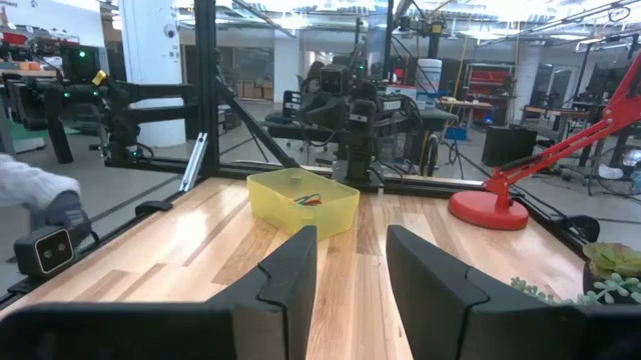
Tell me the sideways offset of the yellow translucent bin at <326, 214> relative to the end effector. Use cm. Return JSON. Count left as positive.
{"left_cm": 0.6}

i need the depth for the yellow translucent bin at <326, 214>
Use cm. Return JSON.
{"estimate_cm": 50.7}

